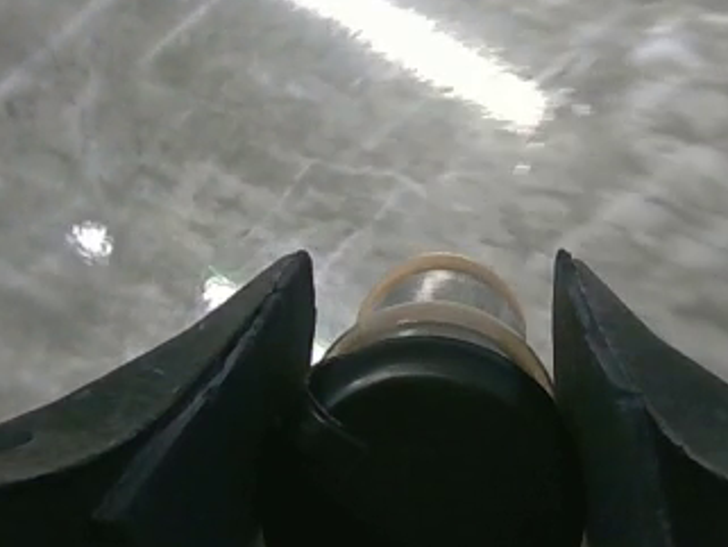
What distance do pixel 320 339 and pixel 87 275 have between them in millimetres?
92

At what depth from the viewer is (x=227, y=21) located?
332 millimetres

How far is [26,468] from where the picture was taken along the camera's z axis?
0.232ft

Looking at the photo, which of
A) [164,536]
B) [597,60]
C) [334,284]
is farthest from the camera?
[334,284]

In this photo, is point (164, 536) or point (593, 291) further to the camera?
point (593, 291)

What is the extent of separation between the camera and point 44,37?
34.7 cm

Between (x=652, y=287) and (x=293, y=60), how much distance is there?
0.502ft

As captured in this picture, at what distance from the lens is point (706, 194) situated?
0.981 ft

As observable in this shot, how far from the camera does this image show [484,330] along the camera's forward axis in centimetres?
12.9

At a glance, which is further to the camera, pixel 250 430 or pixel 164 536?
pixel 250 430

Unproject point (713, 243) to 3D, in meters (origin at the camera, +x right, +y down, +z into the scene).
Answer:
(0.121, -0.010, 0.299)

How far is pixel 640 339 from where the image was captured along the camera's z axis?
105 mm

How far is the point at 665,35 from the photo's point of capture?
0.985ft

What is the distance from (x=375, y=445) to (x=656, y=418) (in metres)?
0.041

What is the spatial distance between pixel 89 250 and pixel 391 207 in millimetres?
115

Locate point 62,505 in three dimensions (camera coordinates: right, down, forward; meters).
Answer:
(-0.020, 0.016, 0.066)

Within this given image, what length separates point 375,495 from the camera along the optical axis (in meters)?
0.113

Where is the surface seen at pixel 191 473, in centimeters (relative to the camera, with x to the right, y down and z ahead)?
(-1.7, 1.9, 9.2)

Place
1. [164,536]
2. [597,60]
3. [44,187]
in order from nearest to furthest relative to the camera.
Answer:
[164,536], [597,60], [44,187]

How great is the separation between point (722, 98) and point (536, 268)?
0.089 m

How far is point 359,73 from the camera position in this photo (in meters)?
0.323

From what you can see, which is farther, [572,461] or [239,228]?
[239,228]

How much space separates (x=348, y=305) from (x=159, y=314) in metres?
0.070
